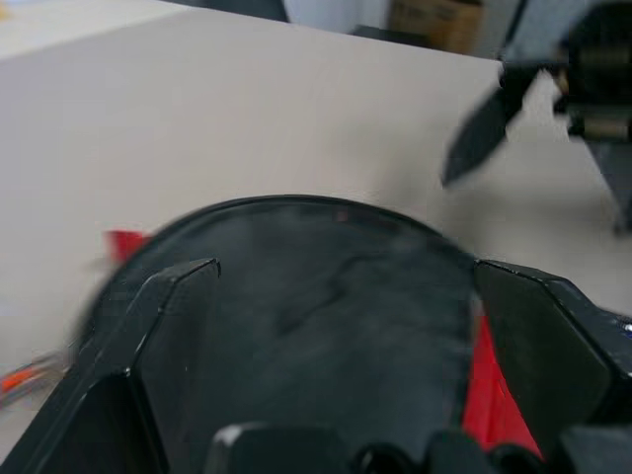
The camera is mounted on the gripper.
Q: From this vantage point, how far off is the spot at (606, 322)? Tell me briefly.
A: The camera is separated from the spot at (606, 322) by 6.7 centimetres.
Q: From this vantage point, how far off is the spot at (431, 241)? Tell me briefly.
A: The camera is separated from the spot at (431, 241) by 24.8 centimetres.
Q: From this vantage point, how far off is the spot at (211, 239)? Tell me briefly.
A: The camera is separated from the spot at (211, 239) by 22.6 centimetres.
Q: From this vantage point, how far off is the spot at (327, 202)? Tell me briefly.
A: The camera is separated from the spot at (327, 202) by 26.3 centimetres.
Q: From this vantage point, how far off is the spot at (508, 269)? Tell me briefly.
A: The camera is separated from the spot at (508, 269) by 9.1 centimetres.
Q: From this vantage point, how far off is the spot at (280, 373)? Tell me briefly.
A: The camera is separated from the spot at (280, 373) by 16.8 centimetres.
